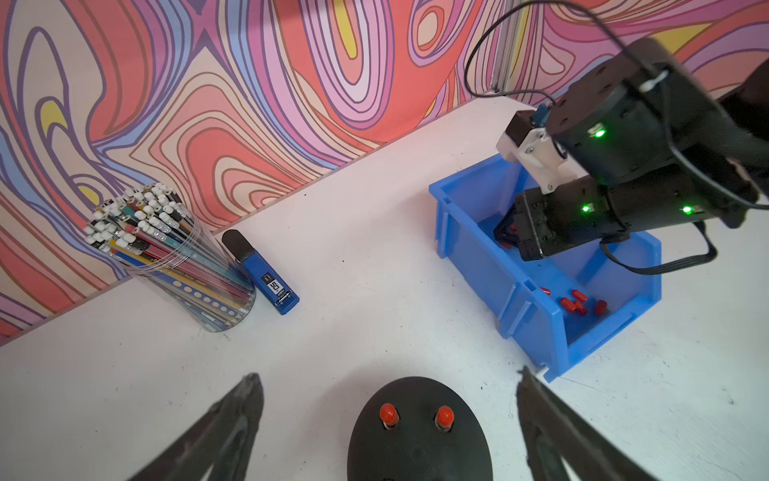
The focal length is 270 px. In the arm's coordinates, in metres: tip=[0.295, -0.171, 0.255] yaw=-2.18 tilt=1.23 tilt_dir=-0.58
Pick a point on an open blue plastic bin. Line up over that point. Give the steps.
Open blue plastic bin: at (479, 257)
Where the gripper would land: (401, 449)
Offset right in the picture ≈ 0.103 m
Offset up in the picture ≈ 0.181 m
Picture right, in the arm's axes = (cos(yaw), sin(yaw)) = (cos(-2.18), sin(-2.18)) = (-0.572, -0.820)
Picture up, in the arm's axes = (-sin(yaw), cos(yaw)) = (0.820, -0.572)
Move = offset right × picture right + offset up × picture up = 0.103 × (-0.572, -0.820) + 0.181 × (0.820, -0.572) = (0.090, -0.188) m
Target = tip + move = (0.295, -0.171) + (0.090, -0.188) = (0.385, -0.359) m
Distance to move = √(0.090² + (-0.188)²) = 0.208 m
Lined up to begin with (within 0.02 m)? 0.208 ≥ 0.02, so no
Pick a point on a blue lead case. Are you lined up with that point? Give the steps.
Blue lead case: at (262, 274)
Where the gripper would land: (401, 449)
Offset right in the picture ≈ -0.195 m
Offset up in the picture ≈ 0.202 m
Picture right, in the arm's axes = (cos(yaw), sin(yaw)) = (cos(-2.18), sin(-2.18)) = (-0.572, -0.820)
Picture up, in the arm's axes = (-sin(yaw), cos(yaw)) = (0.820, -0.572)
Move = offset right × picture right + offset up × picture up = -0.195 × (-0.572, -0.820) + 0.202 × (0.820, -0.572) = (0.277, 0.044) m
Target = tip + move = (0.295, -0.171) + (0.277, 0.044) = (0.572, -0.127) m
Distance to move = √(0.277² + 0.044²) = 0.280 m
Lined up (within 0.02 m)? 0.280 ≥ 0.02, so no
